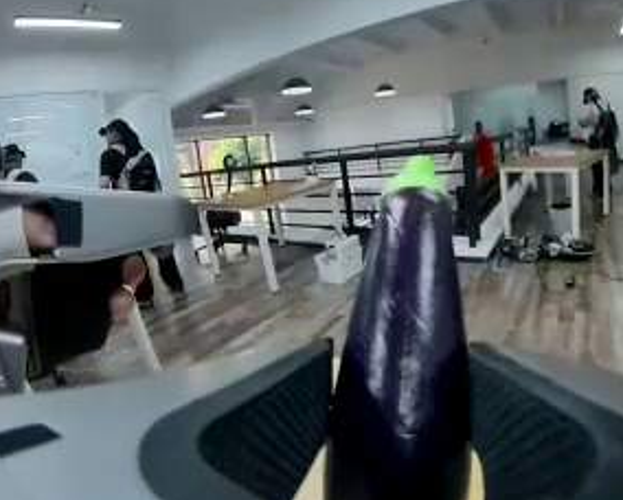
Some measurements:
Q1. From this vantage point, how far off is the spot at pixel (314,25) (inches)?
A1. I'd say 115.8 in.

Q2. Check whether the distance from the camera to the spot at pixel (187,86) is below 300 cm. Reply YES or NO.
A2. NO.

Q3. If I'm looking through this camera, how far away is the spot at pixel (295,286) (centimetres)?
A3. About 297.6 cm from the camera.

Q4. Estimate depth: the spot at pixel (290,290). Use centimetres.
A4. Roughly 290.1 cm.

